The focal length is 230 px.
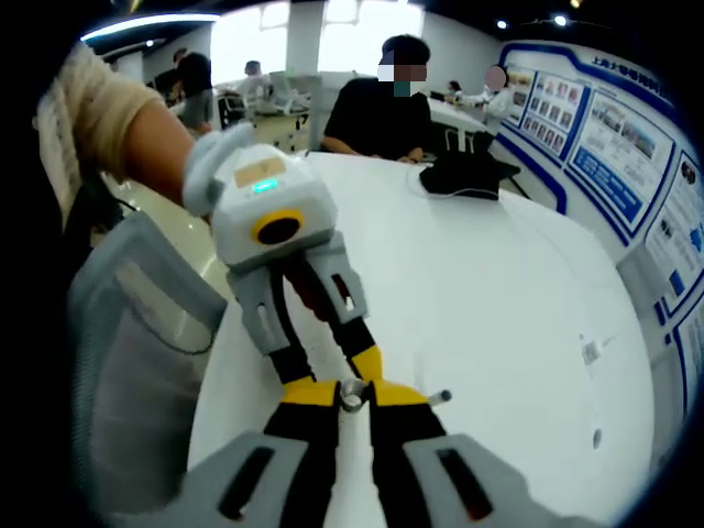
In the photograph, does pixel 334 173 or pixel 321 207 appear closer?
pixel 321 207

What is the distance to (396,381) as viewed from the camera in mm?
223

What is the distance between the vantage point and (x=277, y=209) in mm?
102

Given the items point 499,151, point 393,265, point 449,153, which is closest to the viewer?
point 393,265

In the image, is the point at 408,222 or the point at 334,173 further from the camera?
the point at 334,173

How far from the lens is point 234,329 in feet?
0.779

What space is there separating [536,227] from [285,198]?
64.2 centimetres

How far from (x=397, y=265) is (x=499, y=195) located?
464 millimetres

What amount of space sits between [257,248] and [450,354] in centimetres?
23.7

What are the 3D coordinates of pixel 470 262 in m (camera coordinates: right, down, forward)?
(0.189, -0.015, 0.350)

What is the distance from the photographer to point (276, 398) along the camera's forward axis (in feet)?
0.646

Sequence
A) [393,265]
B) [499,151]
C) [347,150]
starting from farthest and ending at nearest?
[499,151], [347,150], [393,265]

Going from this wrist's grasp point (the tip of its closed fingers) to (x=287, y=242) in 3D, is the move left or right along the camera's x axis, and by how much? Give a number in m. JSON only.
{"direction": "left", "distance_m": 0.043}

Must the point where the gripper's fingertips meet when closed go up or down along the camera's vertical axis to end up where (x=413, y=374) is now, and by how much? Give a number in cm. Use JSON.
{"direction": "down", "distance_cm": 5.0}

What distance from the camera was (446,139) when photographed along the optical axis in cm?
179.8

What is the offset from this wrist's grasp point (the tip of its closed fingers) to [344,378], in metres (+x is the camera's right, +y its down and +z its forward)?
(-0.015, 0.049, 0.095)

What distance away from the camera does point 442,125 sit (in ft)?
5.556

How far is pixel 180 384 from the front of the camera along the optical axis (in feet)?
0.750

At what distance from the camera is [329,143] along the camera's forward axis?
3.002ft

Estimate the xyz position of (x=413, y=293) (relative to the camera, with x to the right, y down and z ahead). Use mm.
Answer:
(75, 28, 299)

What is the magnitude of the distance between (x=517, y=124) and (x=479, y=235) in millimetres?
3665

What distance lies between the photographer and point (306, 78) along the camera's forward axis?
9.398ft

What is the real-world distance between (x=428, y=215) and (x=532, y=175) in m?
3.056

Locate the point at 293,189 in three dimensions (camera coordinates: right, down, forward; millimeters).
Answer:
(-29, -38, 101)

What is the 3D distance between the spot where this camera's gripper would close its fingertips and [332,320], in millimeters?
49

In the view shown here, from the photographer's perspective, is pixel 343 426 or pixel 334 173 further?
pixel 334 173

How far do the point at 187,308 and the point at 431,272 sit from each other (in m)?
0.330
